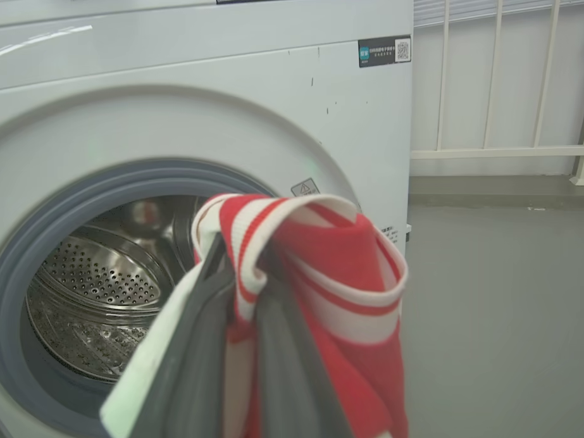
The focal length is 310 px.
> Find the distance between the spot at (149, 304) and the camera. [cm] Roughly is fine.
70
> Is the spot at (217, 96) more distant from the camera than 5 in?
Yes
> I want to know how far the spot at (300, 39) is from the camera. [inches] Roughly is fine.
11
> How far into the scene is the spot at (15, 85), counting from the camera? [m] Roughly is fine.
0.19
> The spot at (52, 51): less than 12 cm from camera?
No
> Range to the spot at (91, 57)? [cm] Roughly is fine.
21
